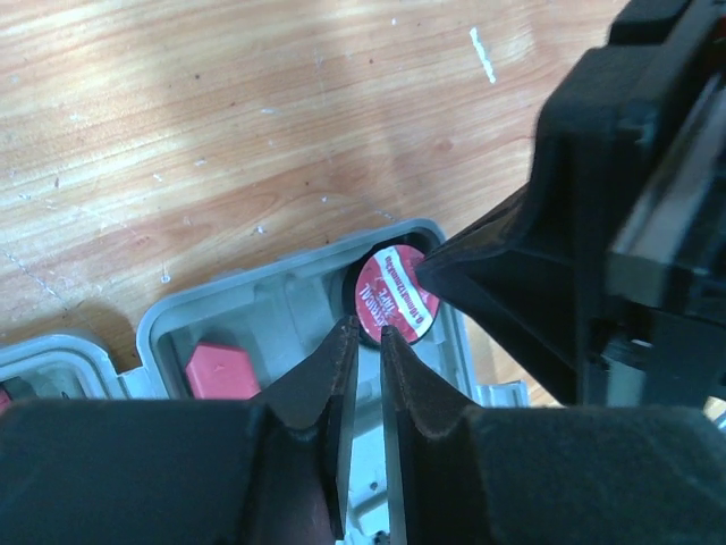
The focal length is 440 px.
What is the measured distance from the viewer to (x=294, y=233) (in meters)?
0.18

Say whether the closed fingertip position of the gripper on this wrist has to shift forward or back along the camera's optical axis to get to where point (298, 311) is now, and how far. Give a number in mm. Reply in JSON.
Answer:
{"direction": "forward", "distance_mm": 32}

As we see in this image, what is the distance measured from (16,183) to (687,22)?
18.1 centimetres

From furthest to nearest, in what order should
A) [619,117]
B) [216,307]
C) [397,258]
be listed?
[397,258]
[216,307]
[619,117]

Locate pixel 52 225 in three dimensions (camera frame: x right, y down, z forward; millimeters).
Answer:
(-107, -17, 148)

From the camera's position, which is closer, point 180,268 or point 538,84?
point 180,268

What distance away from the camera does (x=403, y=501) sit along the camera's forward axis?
0.06 metres

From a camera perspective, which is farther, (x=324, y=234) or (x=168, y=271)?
(x=324, y=234)

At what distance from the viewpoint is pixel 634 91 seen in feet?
0.20

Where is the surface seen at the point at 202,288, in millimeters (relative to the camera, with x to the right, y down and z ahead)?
(-56, 4, 147)

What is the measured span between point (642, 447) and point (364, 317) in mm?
147

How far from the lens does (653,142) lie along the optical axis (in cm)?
6.1

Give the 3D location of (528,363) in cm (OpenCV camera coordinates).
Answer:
(5.2, 2.9, 14.6)

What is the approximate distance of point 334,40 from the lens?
0.586 feet

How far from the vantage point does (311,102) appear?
17.8cm

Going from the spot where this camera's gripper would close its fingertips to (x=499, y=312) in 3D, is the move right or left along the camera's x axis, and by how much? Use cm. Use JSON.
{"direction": "right", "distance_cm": 4.5}

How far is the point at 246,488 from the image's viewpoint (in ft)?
0.12

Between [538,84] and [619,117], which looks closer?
[619,117]

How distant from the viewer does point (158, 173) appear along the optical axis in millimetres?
159

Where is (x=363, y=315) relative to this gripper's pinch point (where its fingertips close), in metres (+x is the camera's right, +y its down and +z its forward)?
(-0.002, -0.003, 0.028)

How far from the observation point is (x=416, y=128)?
199 mm

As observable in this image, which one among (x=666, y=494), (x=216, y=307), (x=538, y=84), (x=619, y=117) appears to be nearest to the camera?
(x=666, y=494)

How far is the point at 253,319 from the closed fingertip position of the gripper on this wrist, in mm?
52

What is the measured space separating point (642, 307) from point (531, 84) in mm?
174

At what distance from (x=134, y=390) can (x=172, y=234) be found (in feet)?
0.18

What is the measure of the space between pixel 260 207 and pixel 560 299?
0.377 ft

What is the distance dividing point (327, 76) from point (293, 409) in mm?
147
